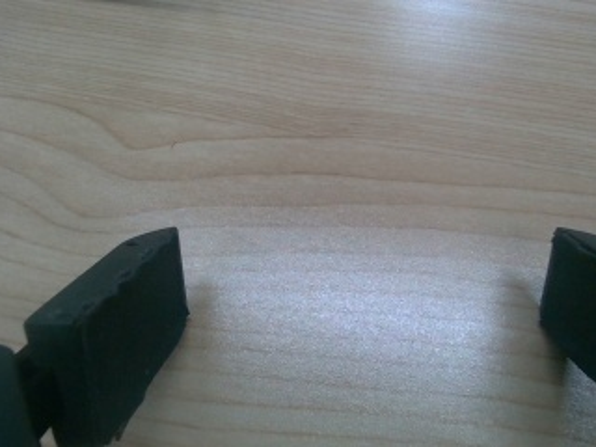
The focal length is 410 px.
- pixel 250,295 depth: 4 in.
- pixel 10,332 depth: 4 in.
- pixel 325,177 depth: 5 in.
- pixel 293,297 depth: 4 in.
